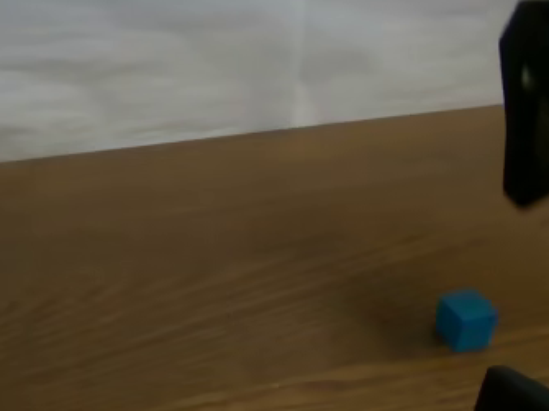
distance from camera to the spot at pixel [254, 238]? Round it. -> 46 cm.
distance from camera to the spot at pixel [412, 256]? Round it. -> 45 cm.
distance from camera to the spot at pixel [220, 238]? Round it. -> 46 cm.
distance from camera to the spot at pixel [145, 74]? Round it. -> 59 cm.
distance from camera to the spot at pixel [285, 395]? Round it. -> 32 cm.
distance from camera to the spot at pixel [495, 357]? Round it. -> 35 cm.
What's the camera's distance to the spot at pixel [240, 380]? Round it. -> 33 cm.
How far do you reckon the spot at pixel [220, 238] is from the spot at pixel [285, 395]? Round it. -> 17 cm.
